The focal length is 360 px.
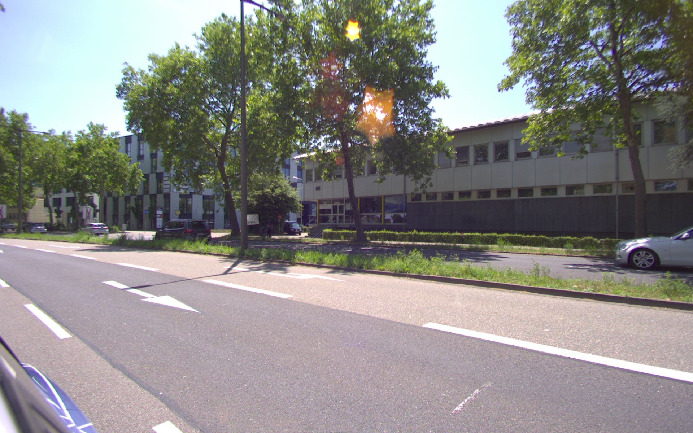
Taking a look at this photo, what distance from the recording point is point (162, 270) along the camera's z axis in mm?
11213

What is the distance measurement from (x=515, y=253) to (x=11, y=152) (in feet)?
181

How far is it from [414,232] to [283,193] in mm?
22839

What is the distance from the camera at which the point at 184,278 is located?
941 cm

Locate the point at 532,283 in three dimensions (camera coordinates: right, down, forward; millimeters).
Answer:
(4011, 1398, 7564)

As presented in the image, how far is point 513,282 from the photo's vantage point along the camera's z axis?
25.8 feet

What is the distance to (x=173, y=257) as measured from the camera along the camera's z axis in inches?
635

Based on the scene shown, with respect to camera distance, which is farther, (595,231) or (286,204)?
(286,204)

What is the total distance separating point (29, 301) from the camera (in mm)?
6976

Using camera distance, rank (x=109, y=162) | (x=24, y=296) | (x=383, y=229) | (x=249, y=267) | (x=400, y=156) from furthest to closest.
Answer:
(x=109, y=162) → (x=383, y=229) → (x=400, y=156) → (x=249, y=267) → (x=24, y=296)

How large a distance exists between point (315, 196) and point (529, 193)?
68.9 feet

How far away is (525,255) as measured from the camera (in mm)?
15055

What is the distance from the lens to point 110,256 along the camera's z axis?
16.2 meters

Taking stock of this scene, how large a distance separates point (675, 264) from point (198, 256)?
17.1 m

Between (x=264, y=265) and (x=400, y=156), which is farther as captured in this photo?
(x=400, y=156)

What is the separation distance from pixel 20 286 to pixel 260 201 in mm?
35571

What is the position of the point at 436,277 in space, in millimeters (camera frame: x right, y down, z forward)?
(2355, 1489, 8855)

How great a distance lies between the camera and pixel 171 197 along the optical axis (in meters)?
63.1

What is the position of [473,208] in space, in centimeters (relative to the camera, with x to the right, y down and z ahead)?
(1038, -53, 2838)

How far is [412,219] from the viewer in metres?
32.1

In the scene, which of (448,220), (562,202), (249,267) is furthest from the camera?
(448,220)

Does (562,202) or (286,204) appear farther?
(286,204)

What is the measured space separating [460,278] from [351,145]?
58.1 ft
